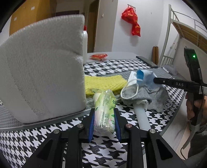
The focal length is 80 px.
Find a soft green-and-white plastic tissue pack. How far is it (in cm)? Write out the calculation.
Position in the image: (104, 112)
Opposite edges: (94, 113), (114, 112)
Size in pixels = sqrt((114 - 94)^2 + (113 - 112)^2) = 20 px
Real size ≈ 2.6 cm
Depth = focal length * real size / size in pixels = 80 * 2.6 / 20 = 10.4 cm
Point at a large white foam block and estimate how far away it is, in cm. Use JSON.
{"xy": [42, 72], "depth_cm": 6.9}
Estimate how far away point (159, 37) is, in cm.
146.5
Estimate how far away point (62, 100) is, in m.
0.108
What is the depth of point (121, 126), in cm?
7.7
